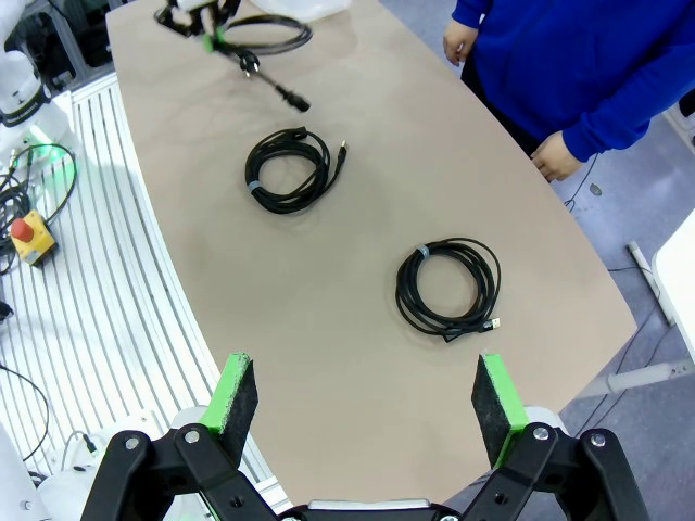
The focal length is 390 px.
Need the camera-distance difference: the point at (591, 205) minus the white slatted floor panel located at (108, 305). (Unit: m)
Roughly 1.143 m farther from the camera.
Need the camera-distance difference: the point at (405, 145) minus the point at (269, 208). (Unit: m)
Roughly 0.079 m farther from the camera.
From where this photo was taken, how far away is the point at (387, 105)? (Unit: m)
About 0.634 m from the camera.
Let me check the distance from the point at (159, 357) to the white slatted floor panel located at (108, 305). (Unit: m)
Roughly 0.141 m.
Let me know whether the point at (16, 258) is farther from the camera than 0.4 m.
yes
